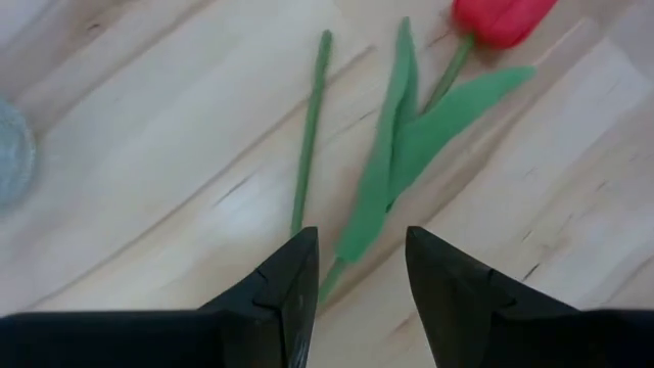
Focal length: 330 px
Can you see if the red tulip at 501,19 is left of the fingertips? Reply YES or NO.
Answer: NO
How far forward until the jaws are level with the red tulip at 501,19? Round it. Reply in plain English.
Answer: The red tulip at 501,19 lies ahead of the gripper tips, along the gripper axis, by 0.05 m.
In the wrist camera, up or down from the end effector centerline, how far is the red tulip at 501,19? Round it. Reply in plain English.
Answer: In the gripper's frame, the red tulip at 501,19 sits relative to its pointing line, up or down, at 0.07 m up.
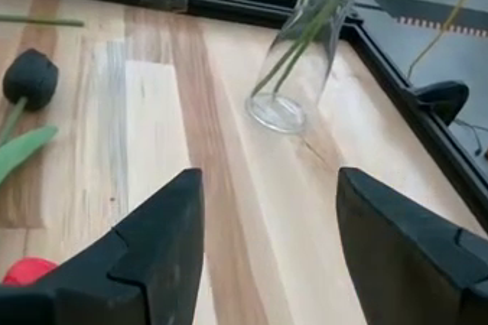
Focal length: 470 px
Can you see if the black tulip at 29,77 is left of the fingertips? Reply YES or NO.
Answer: YES
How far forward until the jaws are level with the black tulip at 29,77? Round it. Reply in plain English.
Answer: The black tulip at 29,77 lies ahead of the gripper tips, along the gripper axis, by 0.21 m.
